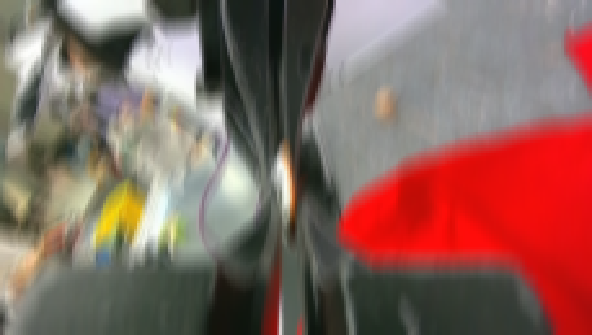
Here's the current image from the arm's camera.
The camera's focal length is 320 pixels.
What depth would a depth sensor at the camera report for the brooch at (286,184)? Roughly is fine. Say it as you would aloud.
fourteen centimetres

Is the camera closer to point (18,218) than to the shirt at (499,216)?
no

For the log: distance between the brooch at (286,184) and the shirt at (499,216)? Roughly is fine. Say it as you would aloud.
twenty-nine centimetres

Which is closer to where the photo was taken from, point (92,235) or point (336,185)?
point (336,185)

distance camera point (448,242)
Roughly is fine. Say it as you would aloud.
thirty-four centimetres

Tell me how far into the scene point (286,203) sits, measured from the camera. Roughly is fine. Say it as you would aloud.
thirteen centimetres

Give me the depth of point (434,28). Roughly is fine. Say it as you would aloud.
fifty-nine centimetres

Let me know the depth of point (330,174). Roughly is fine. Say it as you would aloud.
fifty-three centimetres

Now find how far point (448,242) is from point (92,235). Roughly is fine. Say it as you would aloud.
three hundred twenty-eight centimetres

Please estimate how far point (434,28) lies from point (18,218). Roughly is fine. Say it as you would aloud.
four hundred ninety-one centimetres

